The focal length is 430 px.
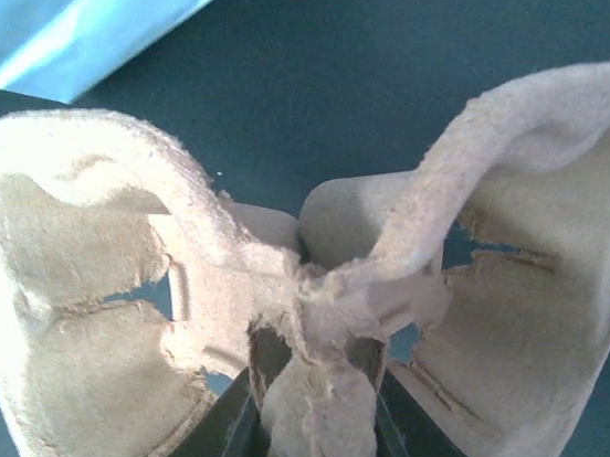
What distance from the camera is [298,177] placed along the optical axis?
0.768 feet

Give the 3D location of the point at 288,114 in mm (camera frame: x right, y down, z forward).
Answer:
(-9, -63, 240)

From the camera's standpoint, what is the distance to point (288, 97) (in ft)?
0.793

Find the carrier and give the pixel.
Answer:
(75,301)

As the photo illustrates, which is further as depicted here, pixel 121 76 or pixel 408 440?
pixel 121 76

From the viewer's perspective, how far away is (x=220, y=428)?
6.7 cm

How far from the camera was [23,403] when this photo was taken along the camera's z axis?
0.340 ft

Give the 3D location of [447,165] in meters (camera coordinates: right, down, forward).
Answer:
(0.021, -0.009, 0.064)

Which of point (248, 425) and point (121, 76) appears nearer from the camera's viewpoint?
point (248, 425)

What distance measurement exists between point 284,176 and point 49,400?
15.7 centimetres

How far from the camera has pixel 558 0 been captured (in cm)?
23.8

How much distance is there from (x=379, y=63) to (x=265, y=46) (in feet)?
0.214

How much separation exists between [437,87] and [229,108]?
115 millimetres

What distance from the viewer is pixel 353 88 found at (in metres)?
0.239

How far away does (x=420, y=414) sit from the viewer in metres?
0.069

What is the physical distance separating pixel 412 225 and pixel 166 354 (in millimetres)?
92

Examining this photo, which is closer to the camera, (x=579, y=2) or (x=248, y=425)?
(x=248, y=425)

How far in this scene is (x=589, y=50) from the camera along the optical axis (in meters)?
0.232
